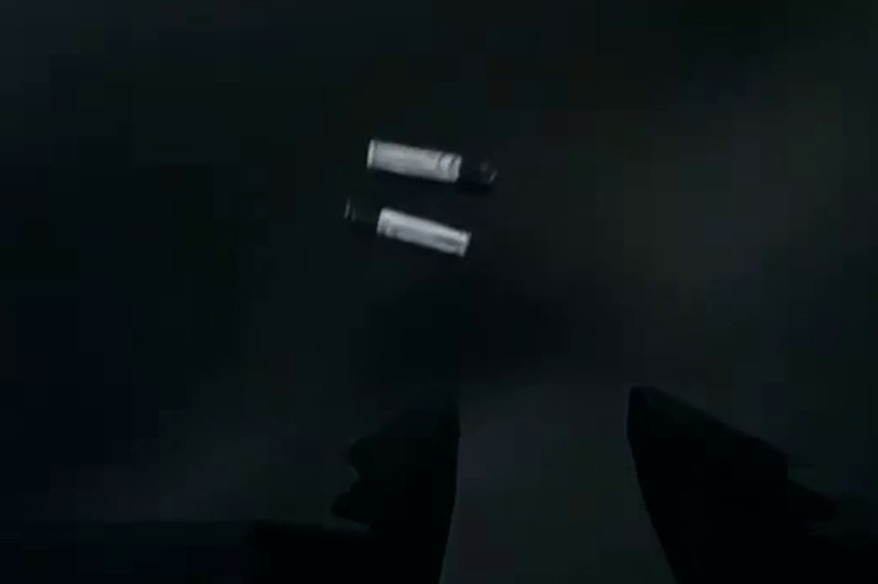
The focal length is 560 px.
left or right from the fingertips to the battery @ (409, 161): left
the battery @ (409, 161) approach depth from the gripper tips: 3.7 in
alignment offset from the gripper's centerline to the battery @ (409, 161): 1.5 in left, then 1.6 in up
